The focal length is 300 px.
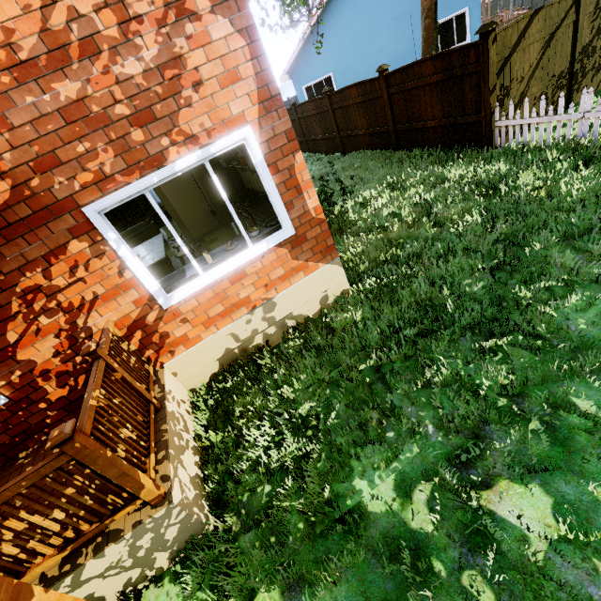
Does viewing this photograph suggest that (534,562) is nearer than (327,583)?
Yes

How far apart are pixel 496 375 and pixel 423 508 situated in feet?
4.88

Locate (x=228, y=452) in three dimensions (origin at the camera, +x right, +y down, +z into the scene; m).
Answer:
(-0.86, 1.81, 3.58)

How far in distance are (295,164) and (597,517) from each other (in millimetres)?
4246

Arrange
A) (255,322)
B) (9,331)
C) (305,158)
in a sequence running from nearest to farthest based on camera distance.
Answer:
(9,331)
(255,322)
(305,158)

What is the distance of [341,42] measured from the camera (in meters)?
16.6

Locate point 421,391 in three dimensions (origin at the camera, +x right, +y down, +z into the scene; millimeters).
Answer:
(1314, 987, 3273)

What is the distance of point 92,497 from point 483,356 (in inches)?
166

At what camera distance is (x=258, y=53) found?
3215 millimetres

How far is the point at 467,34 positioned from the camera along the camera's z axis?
49.1 ft

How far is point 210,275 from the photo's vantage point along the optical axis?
3932 mm

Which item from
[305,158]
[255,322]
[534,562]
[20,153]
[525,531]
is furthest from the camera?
[305,158]

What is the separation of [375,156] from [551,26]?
4.90m

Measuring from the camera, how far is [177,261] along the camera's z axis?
25.0 feet

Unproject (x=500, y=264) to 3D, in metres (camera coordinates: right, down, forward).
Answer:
(2.84, -0.52, 4.28)

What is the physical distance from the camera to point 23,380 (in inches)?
138

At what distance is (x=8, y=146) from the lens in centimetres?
271

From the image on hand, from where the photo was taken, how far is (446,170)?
7.02 meters

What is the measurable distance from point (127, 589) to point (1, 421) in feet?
8.15

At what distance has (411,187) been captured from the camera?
6.85m

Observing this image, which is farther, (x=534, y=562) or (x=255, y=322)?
(x=255, y=322)

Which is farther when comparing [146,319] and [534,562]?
[146,319]

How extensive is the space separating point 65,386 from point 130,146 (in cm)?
297
